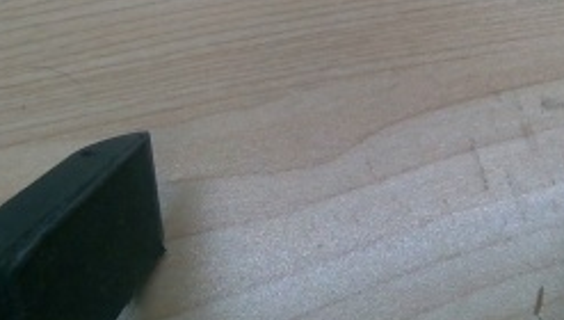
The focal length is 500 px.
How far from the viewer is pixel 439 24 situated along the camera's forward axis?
114 mm

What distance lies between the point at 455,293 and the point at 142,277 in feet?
0.183

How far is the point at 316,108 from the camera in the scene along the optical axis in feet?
0.362

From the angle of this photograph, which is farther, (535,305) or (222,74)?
(222,74)

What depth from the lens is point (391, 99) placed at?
10.9 cm

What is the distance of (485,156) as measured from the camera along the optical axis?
0.331 ft

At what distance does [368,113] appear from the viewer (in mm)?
108

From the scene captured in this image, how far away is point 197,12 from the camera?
124 millimetres

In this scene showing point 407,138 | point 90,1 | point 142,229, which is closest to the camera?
point 142,229

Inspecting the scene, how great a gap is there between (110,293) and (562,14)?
11.3 centimetres

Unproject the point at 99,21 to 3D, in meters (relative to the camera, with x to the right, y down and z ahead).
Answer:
(-0.045, -0.034, 0.127)

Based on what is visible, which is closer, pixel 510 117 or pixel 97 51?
pixel 510 117

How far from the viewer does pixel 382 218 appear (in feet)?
0.325

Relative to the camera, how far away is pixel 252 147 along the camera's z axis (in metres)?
0.109

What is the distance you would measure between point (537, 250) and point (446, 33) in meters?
0.054

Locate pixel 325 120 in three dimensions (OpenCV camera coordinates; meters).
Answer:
(0.010, -0.009, 0.109)

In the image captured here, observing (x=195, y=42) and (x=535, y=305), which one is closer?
(x=535, y=305)

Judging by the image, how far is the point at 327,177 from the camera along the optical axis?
0.341ft

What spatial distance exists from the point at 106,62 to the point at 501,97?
0.092m

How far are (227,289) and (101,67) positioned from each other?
2.39 inches

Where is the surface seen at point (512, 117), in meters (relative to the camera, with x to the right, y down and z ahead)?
(0.051, -0.009, 0.103)

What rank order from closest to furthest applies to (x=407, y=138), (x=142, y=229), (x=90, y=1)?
1. (x=142, y=229)
2. (x=407, y=138)
3. (x=90, y=1)
